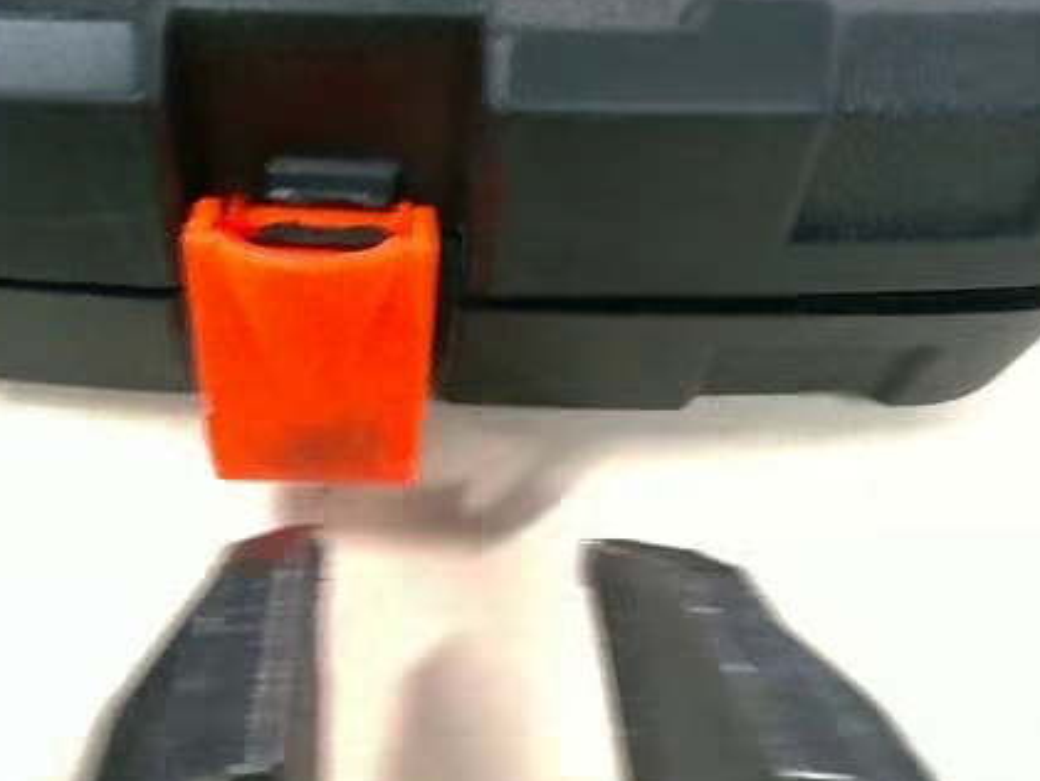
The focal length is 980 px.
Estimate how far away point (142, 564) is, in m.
0.14
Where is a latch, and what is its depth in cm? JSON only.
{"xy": [310, 342], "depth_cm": 10.9}
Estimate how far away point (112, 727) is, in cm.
6.7
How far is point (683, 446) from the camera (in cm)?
15.2
